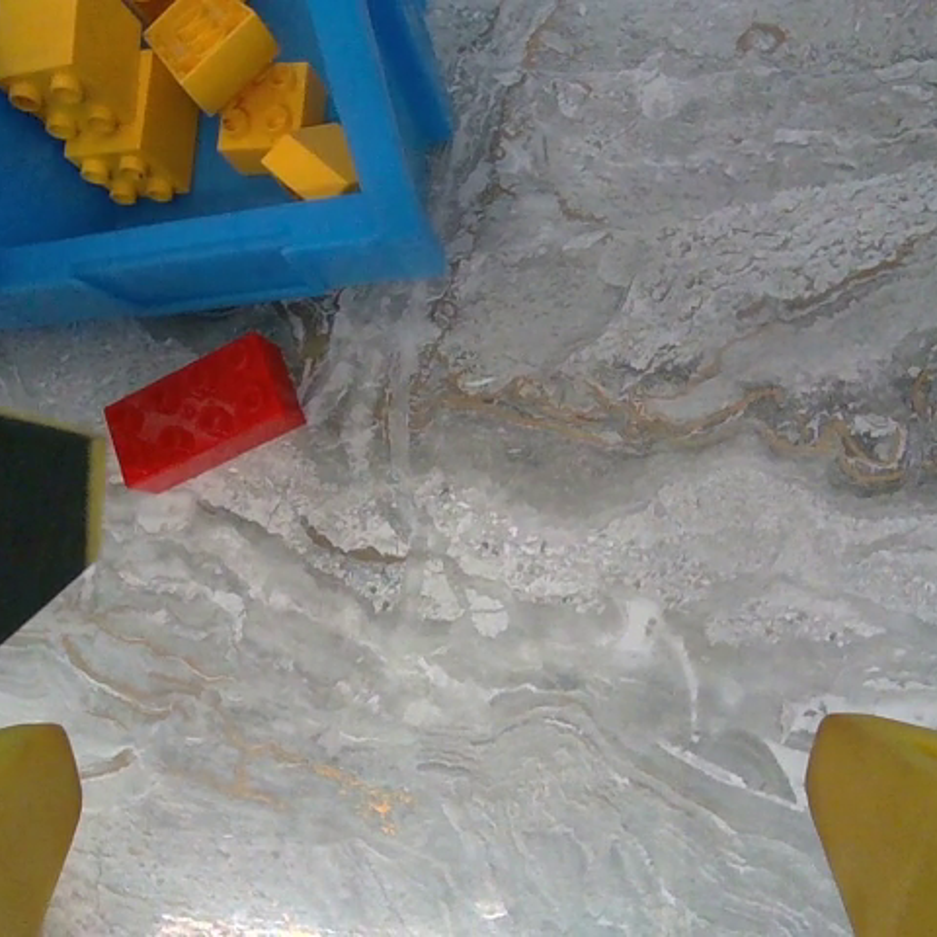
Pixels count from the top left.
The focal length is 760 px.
Prompt: Is the pixel column number of the yellow brick at (63, 53) higher than that of the image's centre column?
Response: no

Prompt: If this photo were printed on thin paper and viewed from the back against a light, which side would the red lego at (231, 401) be on, left or right?
Response: right

Prompt: To extend this photo's scene beyond the gripper, continuing away from the red lego at (231, 401), should I add canvas on the left or right edge?
Response: right

